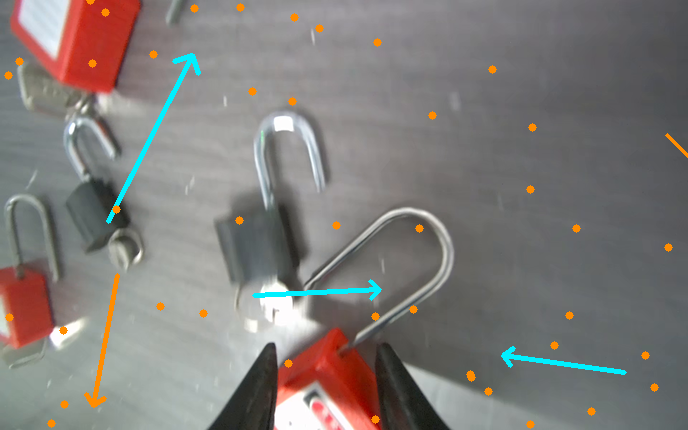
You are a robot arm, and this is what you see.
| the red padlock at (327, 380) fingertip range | 1 cm |
